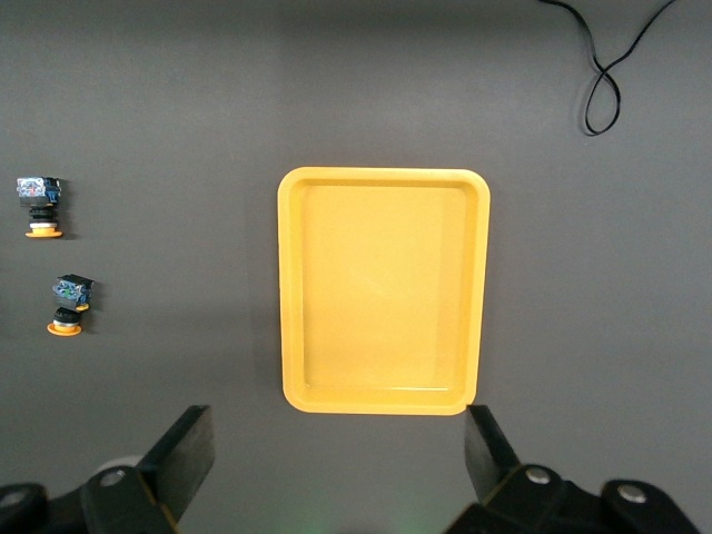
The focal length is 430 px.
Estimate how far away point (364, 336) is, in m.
0.60
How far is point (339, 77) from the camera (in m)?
0.53
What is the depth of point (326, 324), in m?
0.60
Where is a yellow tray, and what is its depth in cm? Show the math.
Pixel: (384, 289)
Opposite edges: (379, 414), (384, 168)
Size in the image = √((384 − 379)² + (414 − 168)²) = 246 px
True size ≈ 33.5 cm
Distance = focal length × true size / size in the image = 430 × 33.5 / 246 = 58.6 cm
